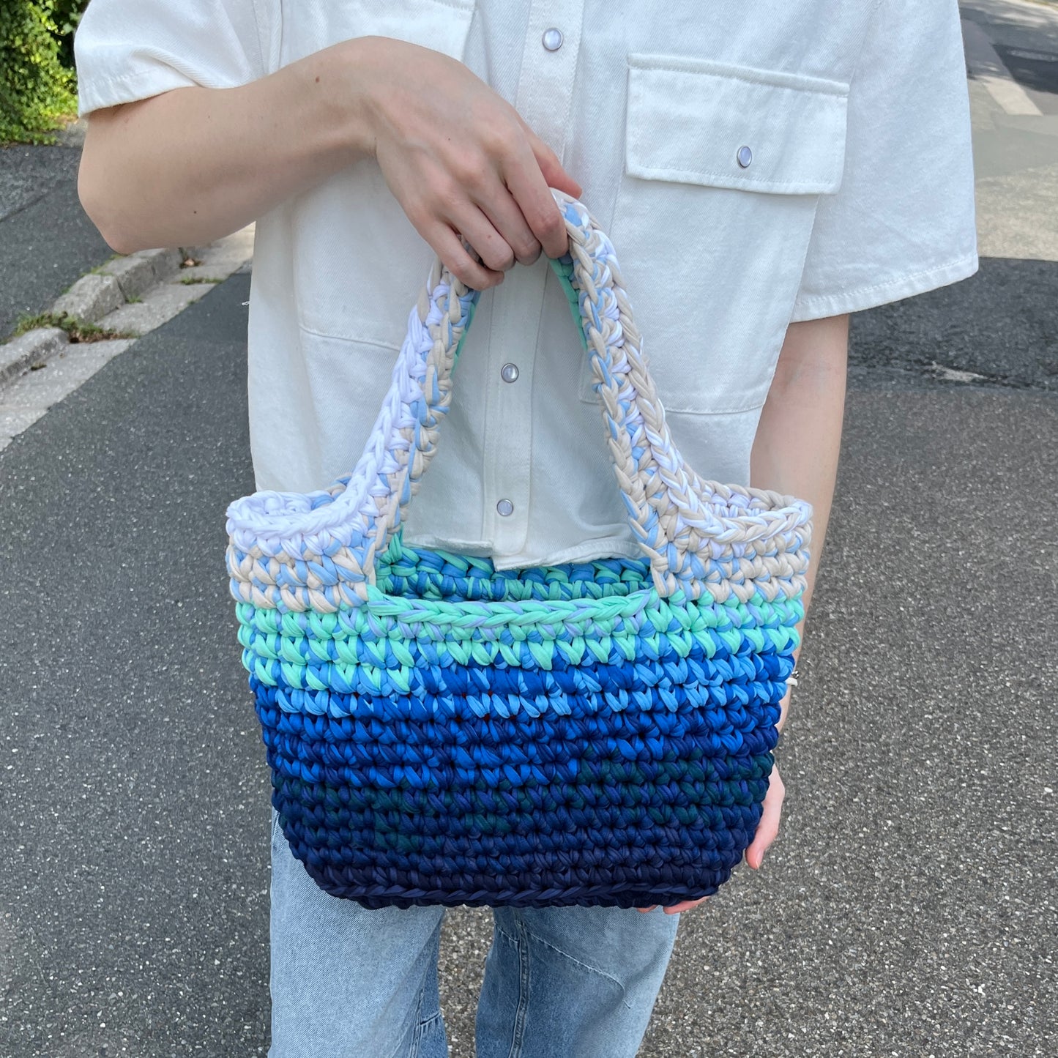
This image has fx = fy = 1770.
Which is larger when measured along its greatest length, the shirt chest pocket at x=718, y=219 or the pocket flap at x=731, y=121? -> The shirt chest pocket.
Quick check: width of the crochet tote bag? -> Approximately 33.9cm.
distance from camera to the pocket flap at x=731, y=121? -> Approximately 102.8cm.
the shirt chest pocket at x=718, y=219, width -> Approximately 11.6cm.
Looking at this photo, what's the depth of the shirt chest pocket at x=718, y=219? -> Approximately 104.8cm.
Quick check: how far is the crochet tote bag at x=518, y=660 from the pocket flap at x=731, y=121? -> Approximately 33.6cm.
